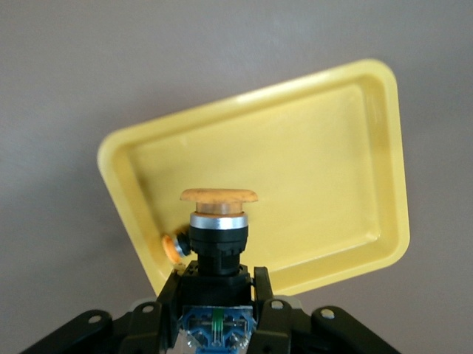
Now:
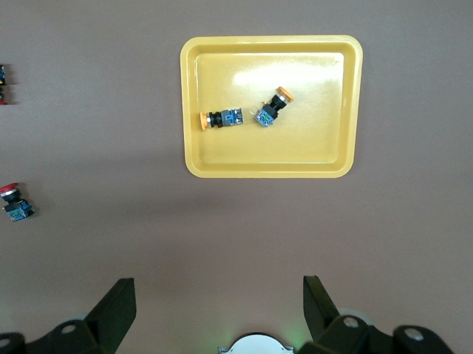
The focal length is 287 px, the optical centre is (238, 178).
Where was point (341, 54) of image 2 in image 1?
[357, 87]
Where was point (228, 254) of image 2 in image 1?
out of view
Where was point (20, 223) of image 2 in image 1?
out of view
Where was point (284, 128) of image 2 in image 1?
[295, 216]
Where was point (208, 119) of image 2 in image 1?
[179, 249]
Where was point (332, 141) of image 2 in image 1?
[370, 212]
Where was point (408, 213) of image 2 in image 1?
out of view
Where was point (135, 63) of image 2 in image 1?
[33, 192]
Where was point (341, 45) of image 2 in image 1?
[358, 77]
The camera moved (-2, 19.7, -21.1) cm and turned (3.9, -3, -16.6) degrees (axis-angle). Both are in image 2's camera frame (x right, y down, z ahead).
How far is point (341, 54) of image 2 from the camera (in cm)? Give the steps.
Match in image 1: (357, 87)
Lens distortion: small
Corrected for the turn = (357, 87) rotated by (-3.9, 3, 16.6) degrees = (392, 146)
Parallax in y = 146 - 54 = 92 px
Pixels from centre = 146 - 178 = -32 px
Depth = (focal length * move down - pixels from centre * move ahead) / parallax = (287 * 19.7 - (-32) * (-21.1)) / 92 = (5653.9 - 675.2) / 92 = 4978.7 / 92 = 54.1 cm
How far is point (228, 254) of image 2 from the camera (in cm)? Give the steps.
Match in image 1: out of view, so can't triangulate
Estimated depth: about 64.8 cm
